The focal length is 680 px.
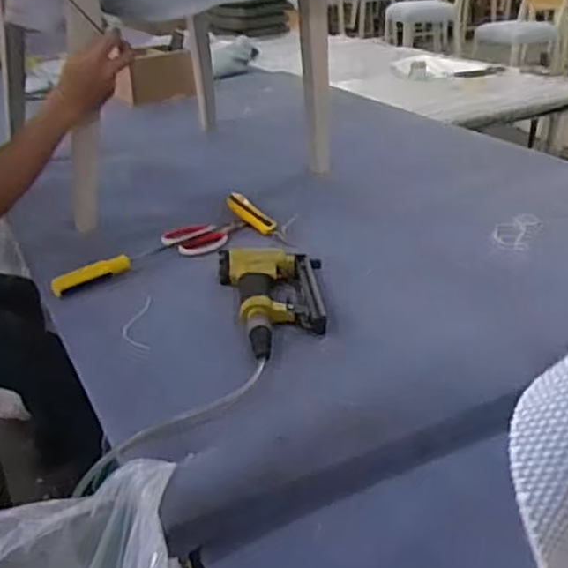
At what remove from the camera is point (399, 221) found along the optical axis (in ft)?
4.190

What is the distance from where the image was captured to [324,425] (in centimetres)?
68.8

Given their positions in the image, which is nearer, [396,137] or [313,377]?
[313,377]

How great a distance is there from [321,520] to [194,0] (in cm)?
90.3

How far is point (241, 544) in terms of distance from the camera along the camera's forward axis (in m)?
0.600

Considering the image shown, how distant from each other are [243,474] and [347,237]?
2.114 feet

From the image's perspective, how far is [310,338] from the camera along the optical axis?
0.827 m

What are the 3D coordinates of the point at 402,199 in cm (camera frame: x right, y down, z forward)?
(23.3, -16.5, 134.7)

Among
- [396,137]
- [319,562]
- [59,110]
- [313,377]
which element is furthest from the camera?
[396,137]

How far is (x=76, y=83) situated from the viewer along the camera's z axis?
3.310 ft

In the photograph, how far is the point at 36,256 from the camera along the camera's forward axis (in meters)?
1.125

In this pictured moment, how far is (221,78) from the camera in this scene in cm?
246.6

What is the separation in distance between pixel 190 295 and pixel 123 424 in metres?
0.235

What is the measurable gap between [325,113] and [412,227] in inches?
12.19

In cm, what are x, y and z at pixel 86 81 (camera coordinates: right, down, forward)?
(-29.5, -30.2, 101.9)

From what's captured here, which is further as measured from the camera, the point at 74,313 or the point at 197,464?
the point at 74,313

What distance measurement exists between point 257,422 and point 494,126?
1.997 metres

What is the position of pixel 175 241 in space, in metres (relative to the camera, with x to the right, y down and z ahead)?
(-0.173, -0.068, 1.082)

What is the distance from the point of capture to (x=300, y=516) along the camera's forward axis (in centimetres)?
61.6

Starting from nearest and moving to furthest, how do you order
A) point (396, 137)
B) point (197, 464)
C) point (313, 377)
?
point (197, 464)
point (313, 377)
point (396, 137)

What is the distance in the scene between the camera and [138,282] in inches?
38.91

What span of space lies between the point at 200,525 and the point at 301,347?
0.258 meters

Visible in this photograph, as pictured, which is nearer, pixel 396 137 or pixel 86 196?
pixel 86 196
